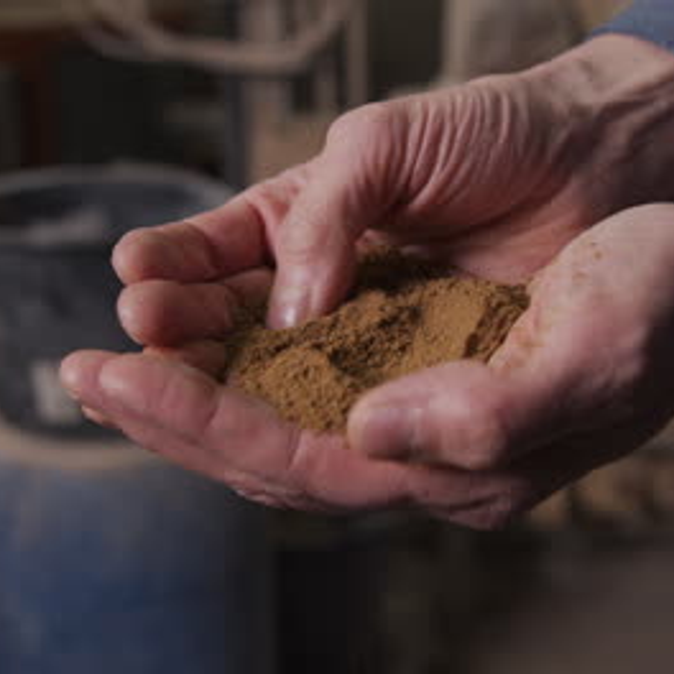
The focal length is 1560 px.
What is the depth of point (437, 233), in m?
0.523
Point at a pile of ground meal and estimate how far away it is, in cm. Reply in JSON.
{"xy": [371, 338], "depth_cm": 46.4}
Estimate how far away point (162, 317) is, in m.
0.447
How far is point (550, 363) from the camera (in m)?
0.391
